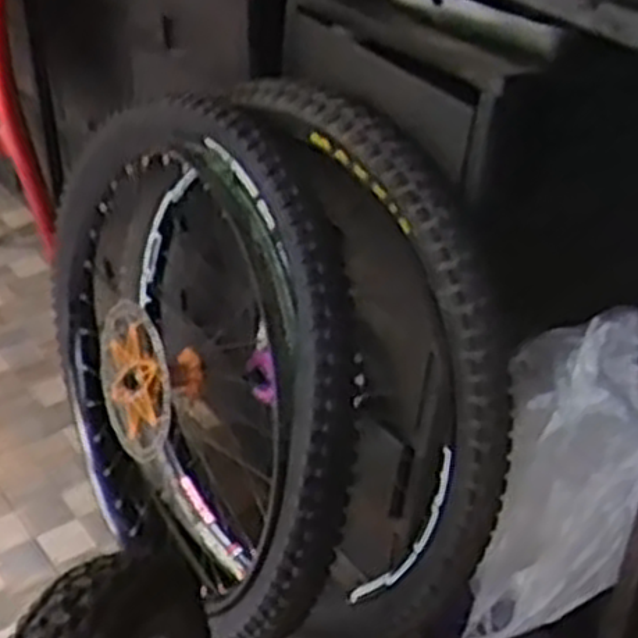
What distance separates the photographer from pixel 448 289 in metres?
1.057

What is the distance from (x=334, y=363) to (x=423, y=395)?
6.42 inches

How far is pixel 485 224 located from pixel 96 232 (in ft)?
1.791

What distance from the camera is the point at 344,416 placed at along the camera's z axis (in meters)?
1.072

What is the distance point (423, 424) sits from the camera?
48.11 inches

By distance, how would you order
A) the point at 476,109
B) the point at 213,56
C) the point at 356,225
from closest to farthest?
the point at 476,109
the point at 356,225
the point at 213,56

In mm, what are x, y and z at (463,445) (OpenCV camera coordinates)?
(147, 128, 1058)

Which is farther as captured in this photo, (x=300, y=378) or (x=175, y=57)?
(x=175, y=57)

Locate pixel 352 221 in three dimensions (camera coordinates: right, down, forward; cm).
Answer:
(3.8, -11.2, 120.8)

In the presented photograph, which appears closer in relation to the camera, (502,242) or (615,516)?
(615,516)

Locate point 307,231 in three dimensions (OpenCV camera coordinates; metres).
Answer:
(-0.011, -0.090, 1.077)

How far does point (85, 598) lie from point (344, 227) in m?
0.690

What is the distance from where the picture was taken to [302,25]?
121.7 centimetres

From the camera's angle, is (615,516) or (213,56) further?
(213,56)

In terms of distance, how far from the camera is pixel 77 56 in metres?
1.786

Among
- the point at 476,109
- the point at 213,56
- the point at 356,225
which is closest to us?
the point at 476,109

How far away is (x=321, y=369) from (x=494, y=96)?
12.34 inches

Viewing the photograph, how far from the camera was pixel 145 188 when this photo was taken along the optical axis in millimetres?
1385

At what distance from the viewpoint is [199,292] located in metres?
1.516

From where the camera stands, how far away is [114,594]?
659mm

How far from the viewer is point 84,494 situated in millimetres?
1611

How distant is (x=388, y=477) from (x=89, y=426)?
0.484 m

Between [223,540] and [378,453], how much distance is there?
0.957 feet
